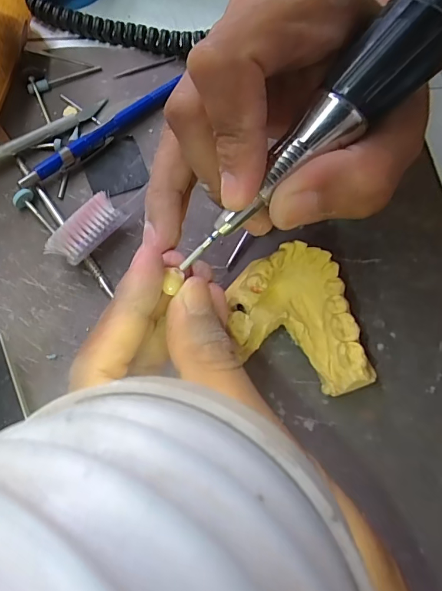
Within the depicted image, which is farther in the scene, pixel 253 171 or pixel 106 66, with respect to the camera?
pixel 106 66

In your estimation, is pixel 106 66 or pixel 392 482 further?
pixel 106 66

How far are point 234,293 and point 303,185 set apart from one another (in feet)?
0.235

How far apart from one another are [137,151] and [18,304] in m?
0.106

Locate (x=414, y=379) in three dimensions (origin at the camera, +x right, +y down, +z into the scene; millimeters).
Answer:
(76, 32, 206)

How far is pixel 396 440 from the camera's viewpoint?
196 millimetres

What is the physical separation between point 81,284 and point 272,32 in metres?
0.135

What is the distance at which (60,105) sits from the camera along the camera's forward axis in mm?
230

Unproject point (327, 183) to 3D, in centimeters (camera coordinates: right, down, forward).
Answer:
(2.9, -3.4, 12.8)

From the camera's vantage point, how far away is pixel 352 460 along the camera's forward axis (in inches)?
7.48

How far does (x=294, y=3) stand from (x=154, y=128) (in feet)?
0.439

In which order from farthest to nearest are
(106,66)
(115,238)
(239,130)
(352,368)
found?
1. (106,66)
2. (115,238)
3. (352,368)
4. (239,130)

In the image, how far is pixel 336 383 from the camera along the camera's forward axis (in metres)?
0.185

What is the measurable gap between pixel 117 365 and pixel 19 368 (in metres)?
0.085

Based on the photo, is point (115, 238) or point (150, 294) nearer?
point (150, 294)

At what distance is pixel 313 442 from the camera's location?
7.47 inches

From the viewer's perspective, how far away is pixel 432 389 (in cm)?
20.6

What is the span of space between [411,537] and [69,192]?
204 millimetres

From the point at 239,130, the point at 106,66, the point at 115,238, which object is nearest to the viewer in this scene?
the point at 239,130

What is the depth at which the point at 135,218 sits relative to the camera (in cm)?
21.0

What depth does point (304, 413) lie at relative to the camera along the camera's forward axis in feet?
0.633

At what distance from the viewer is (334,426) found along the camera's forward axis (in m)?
0.194

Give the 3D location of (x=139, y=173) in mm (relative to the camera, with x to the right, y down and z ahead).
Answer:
(-45, -67, 218)
